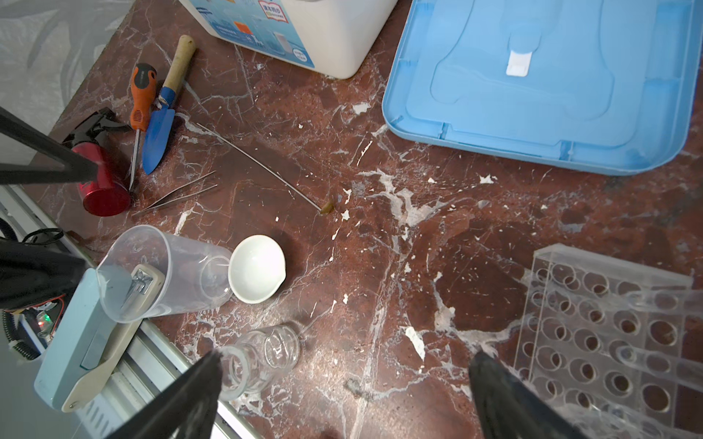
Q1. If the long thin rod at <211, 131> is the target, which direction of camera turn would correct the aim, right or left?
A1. Left.

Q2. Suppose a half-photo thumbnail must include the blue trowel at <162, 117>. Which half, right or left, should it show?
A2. Left.

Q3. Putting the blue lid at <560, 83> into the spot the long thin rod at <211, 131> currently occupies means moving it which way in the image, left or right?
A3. Left.

